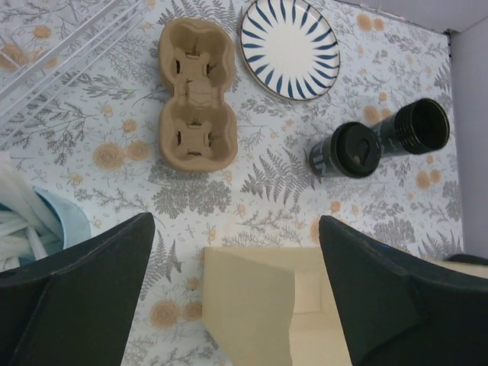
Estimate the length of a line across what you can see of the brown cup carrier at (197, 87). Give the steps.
Physical size ≈ 21.6 cm
Edges: (197, 19), (198, 171)
Size in the image = √((198 − 197)² + (171 − 19)²) = 152 px
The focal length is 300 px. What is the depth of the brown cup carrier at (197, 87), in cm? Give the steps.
Distance = focal length × physical size / size in the image = 300 × 21.6 / 152 = 42.6 cm
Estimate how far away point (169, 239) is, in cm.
44.1
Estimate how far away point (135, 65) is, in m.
0.454
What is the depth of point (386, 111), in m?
0.617
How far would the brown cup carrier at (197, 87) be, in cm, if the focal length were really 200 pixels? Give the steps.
Distance = focal length × physical size / size in the image = 200 × 21.6 / 152 = 28.4 cm
